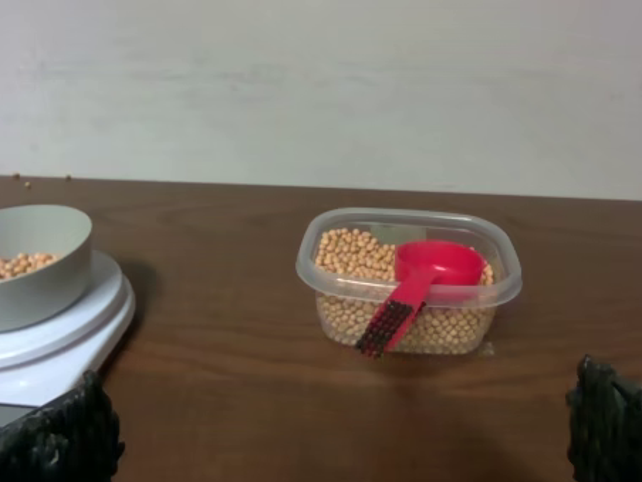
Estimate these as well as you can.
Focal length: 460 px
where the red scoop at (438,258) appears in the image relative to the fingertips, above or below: above
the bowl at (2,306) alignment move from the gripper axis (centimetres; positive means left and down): [21.0, 7.9]
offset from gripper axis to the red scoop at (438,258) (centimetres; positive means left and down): [-8.0, 8.2]
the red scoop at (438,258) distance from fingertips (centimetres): 27.9
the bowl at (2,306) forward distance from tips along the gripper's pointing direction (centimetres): 17.4
